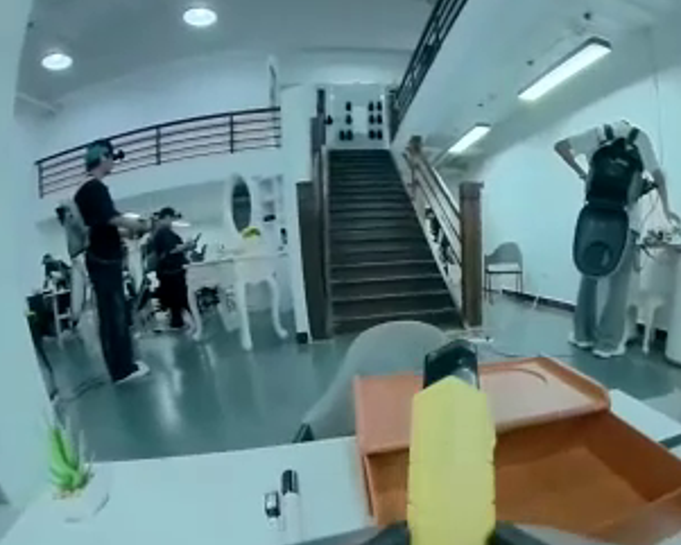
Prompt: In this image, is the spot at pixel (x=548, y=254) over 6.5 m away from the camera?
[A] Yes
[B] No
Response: B

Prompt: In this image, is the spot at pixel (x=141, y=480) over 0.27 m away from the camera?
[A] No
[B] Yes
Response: B

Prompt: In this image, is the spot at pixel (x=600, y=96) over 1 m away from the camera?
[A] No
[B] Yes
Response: B

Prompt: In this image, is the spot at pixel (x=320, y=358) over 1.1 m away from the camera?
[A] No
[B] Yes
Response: B

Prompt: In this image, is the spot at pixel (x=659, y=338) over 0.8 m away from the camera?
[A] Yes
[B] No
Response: A

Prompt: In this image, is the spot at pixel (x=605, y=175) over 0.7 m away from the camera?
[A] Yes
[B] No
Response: A

